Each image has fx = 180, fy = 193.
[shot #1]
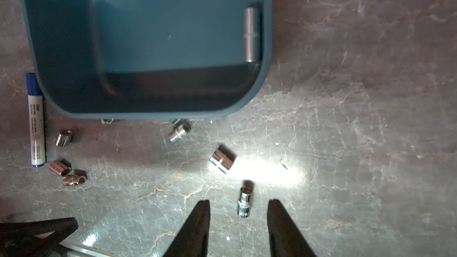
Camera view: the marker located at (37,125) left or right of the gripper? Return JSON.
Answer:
{"answer": "left"}
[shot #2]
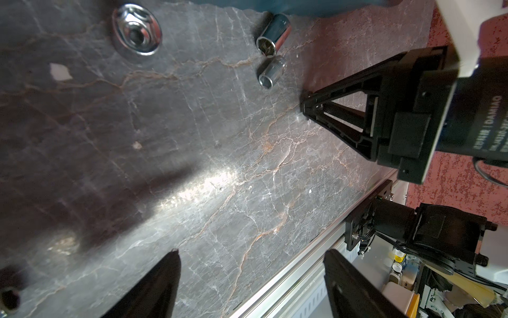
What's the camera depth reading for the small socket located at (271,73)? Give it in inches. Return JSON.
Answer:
{"answer_in": 5.6}
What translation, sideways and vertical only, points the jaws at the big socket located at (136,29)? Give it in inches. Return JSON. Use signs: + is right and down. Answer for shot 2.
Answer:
{"right_in": -2.1, "down_in": -4.0}
